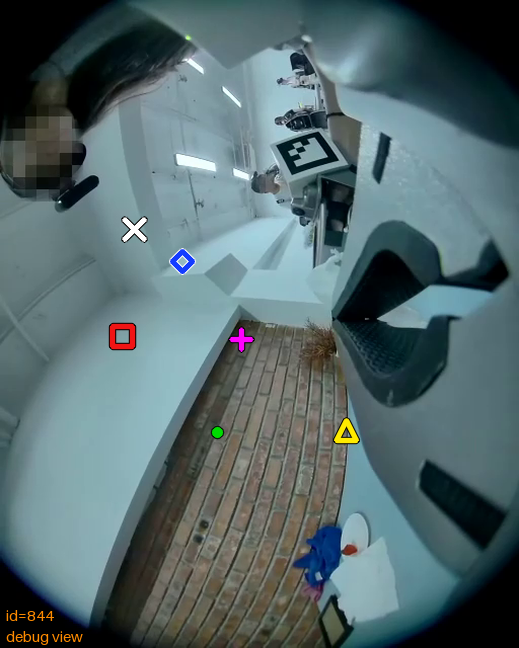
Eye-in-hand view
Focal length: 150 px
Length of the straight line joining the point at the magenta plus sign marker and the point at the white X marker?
Around 1212 mm.

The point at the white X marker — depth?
The point at the white X marker sits about 893 mm away.

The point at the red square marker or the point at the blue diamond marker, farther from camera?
The point at the blue diamond marker is deeper.

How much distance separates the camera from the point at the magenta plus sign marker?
Depth: 941 mm.

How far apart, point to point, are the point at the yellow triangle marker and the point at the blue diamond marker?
Straight line: 1541 mm.

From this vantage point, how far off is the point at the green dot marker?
Close to 550 mm.

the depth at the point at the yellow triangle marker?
497 mm, roughly.

